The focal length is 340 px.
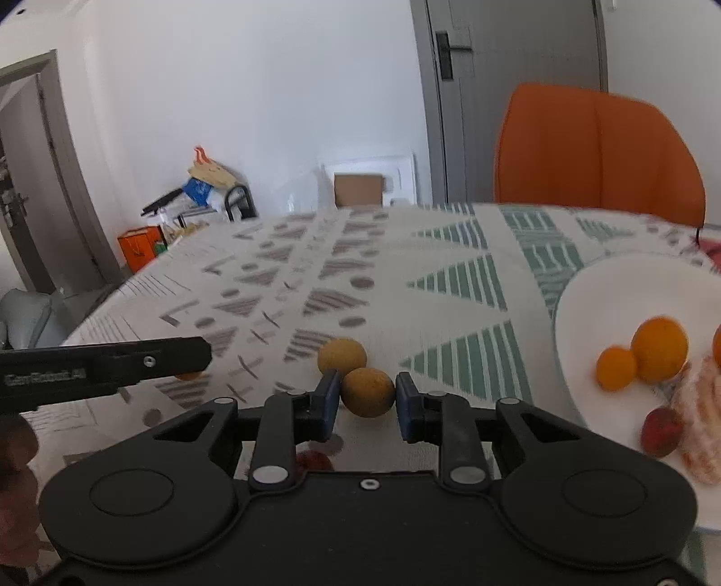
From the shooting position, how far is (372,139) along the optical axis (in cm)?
146.1

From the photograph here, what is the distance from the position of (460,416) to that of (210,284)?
0.300 meters

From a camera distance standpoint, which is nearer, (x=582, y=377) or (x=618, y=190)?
(x=582, y=377)

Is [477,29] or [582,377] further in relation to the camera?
[477,29]

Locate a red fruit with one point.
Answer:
[661,431]

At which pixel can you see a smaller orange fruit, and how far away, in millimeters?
[616,368], 135 millimeters

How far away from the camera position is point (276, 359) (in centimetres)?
21.1

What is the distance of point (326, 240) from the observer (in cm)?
35.1

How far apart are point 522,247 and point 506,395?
0.162 metres

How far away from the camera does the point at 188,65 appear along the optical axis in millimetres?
1321

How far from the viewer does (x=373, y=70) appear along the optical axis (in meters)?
1.257

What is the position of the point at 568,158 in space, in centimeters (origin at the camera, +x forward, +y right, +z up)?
(50.1, 36.5, 25.4)

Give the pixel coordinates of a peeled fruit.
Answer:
[703, 424]

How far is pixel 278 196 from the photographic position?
1.613 metres

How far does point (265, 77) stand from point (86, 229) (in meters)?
1.853

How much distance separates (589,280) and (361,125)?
4.888ft

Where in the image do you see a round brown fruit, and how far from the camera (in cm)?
(367, 392), 12.6 cm

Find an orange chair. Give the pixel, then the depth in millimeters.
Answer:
(595,153), 500 millimeters

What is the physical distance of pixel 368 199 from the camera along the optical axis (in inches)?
62.16

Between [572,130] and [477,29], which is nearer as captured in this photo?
[572,130]

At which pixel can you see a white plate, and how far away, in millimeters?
[600, 289], 177 millimeters

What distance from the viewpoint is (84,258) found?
1959mm

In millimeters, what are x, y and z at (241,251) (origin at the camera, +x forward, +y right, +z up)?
(368, -148, 53)
